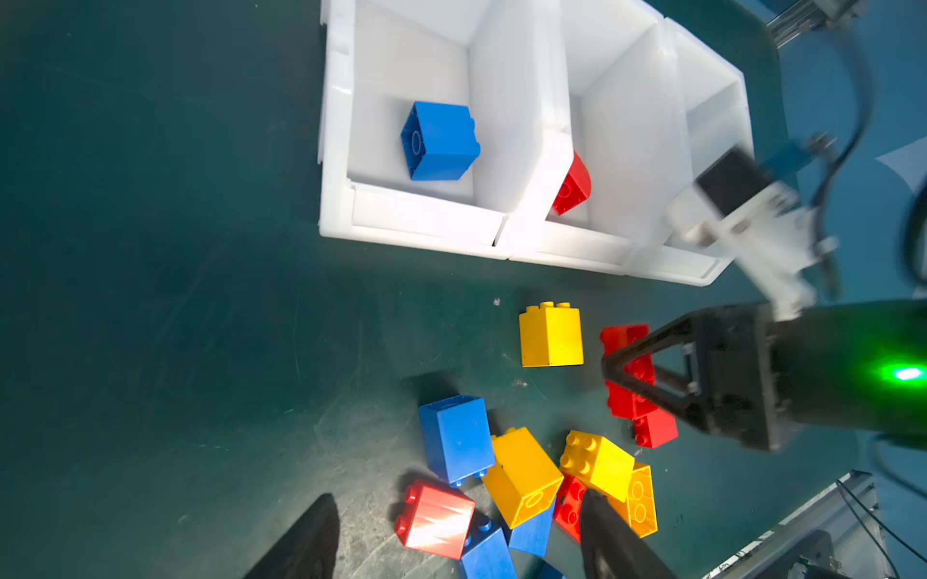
Question: If the red lego seen at (432,525) and the yellow cube seen at (594,459) traded places in a tray, with the yellow cube seen at (594,459) moving to where the red lego seen at (432,525) is, which way in the image would the yellow cube seen at (594,459) move, left or right?
Answer: left

Question: If the yellow cube seen at (594,459) had been mistakenly moved to exactly where the blue lego seen at (439,137) is, which way would it need to go back in the image, left or right?
Answer: right

Question: To drag a selection box from the center of the red lego seen at (432,525) to the center of the yellow lego seen at (548,326) in top-origin pixel coordinates, would the y displacement be negative or positive?
Answer: negative

Question: After turning the picture upside down, would the red lego seen at (432,525) end up nearer the bottom edge than the blue lego seen at (439,137)?
Answer: no

